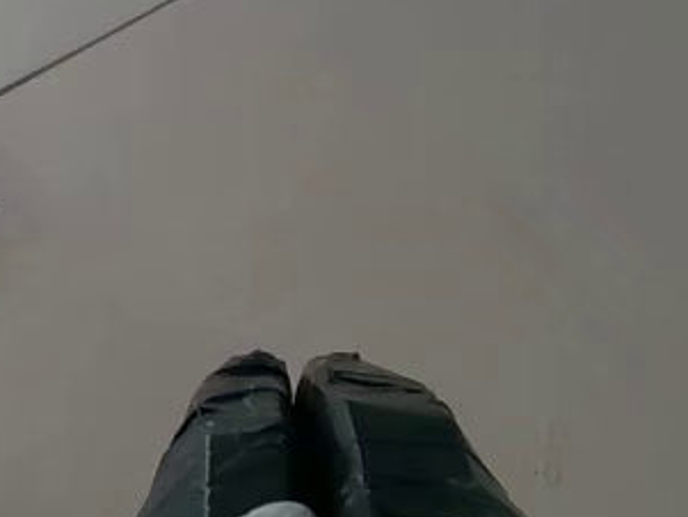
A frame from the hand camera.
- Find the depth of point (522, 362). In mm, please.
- 200 millimeters
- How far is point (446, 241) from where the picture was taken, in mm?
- 227 millimeters
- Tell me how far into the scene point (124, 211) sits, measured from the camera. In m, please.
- 0.224 meters
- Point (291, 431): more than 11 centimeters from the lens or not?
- no
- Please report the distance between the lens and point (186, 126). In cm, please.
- 25.3 centimeters
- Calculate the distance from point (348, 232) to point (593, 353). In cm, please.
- 6.3 centimeters
